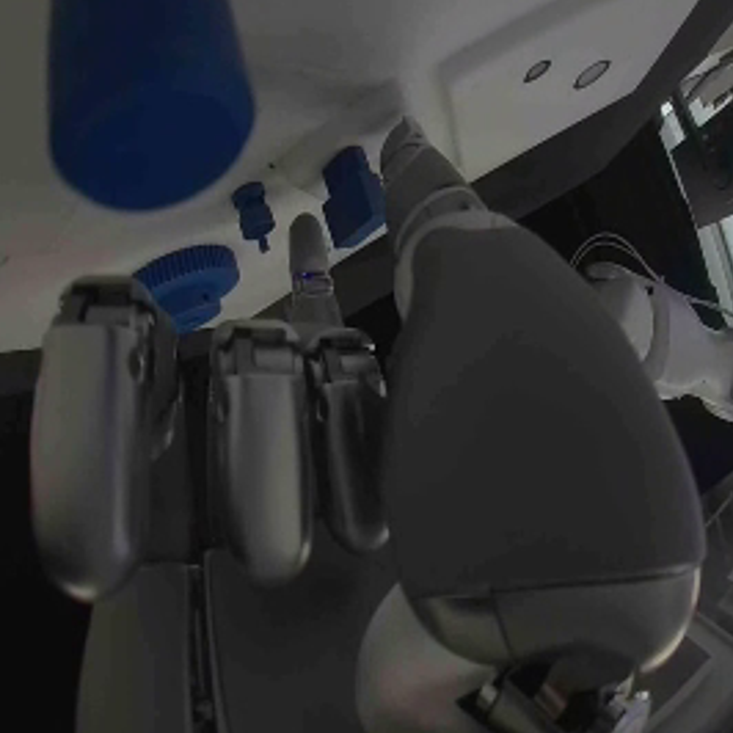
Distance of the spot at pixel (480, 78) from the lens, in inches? It's 4.5 inches away.
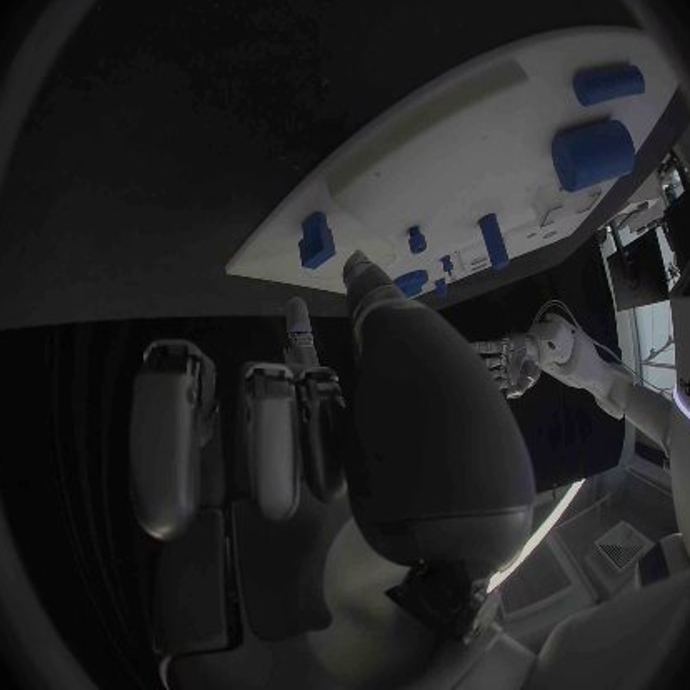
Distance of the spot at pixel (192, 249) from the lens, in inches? It's 5.4 inches away.
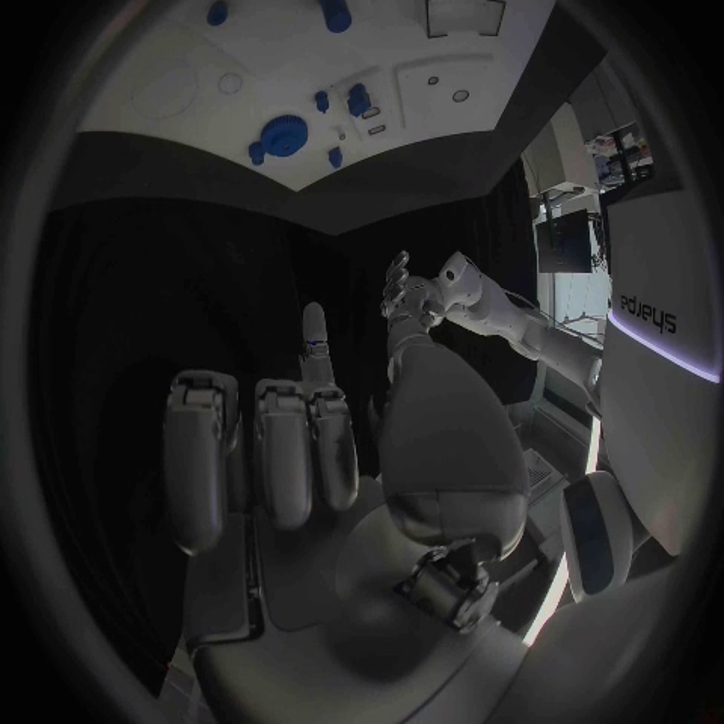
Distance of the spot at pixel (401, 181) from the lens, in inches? It's 16.3 inches away.
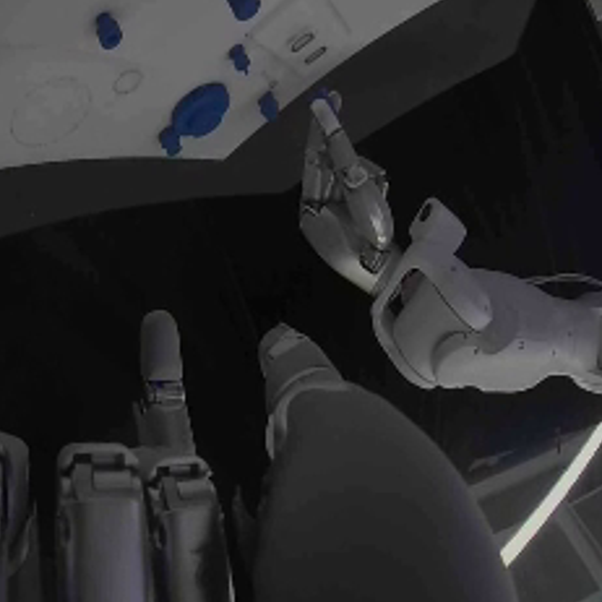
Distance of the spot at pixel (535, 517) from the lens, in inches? It's 56.2 inches away.
